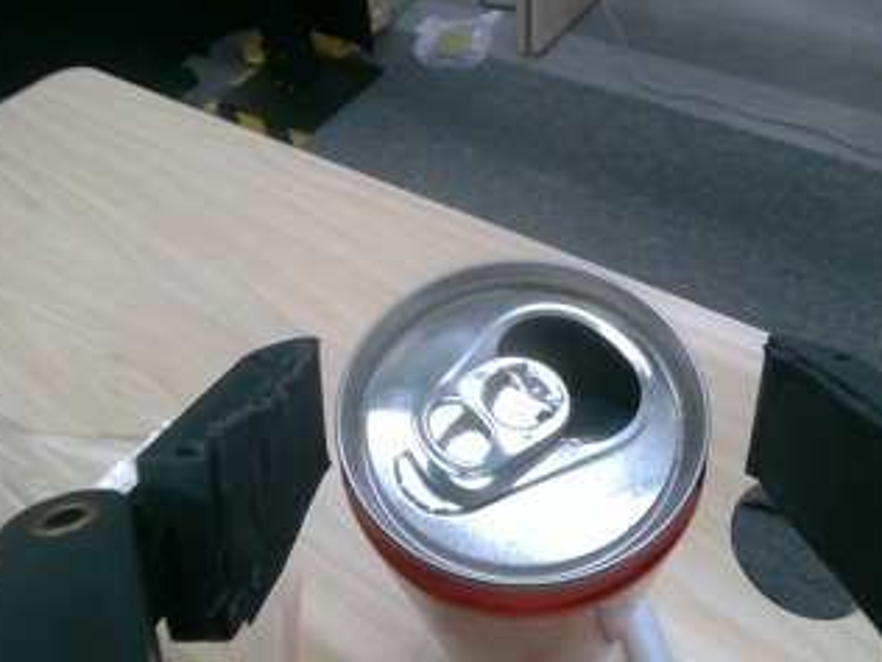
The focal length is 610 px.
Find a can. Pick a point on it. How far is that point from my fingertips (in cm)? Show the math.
Where the fingertips would meet: pixel (529, 362), depth ≈ 11.2 cm
Can: pixel (520, 417), depth ≈ 8.9 cm
Ahead = object depth − fingertip depth = 8.9 − 11.2 = -2.3 cm
Right of the fingertips ≈ -0.3 cm
Down from the fingertips ≈ 0.7 cm
Straight-line distance = √(ahead² + right² + down²) = √((-2.3)² + (-0.3)² + 0.7²) = 2.4 cm
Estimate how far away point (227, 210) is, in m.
0.338
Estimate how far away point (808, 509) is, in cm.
8.4
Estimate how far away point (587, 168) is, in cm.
129.8
